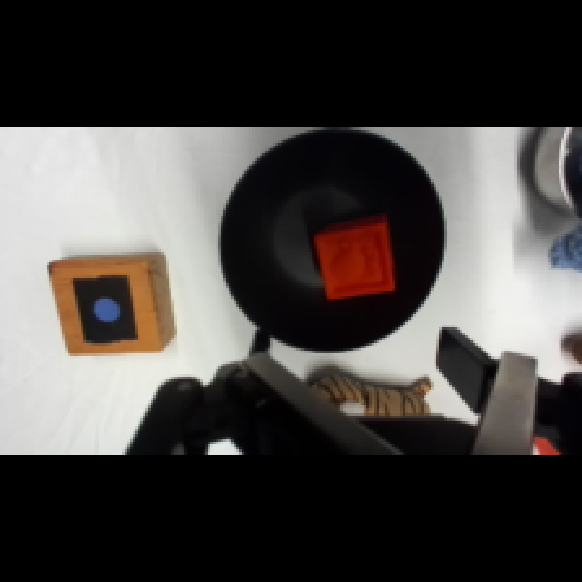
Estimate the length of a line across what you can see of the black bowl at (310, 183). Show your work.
Physical span ≈ 17.4 cm
Edges: (222, 241), (442, 241)
Span in pixels = 442 - 222 = 220 px
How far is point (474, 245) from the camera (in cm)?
31.3
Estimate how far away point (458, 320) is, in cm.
33.3
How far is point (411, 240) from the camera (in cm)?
27.1
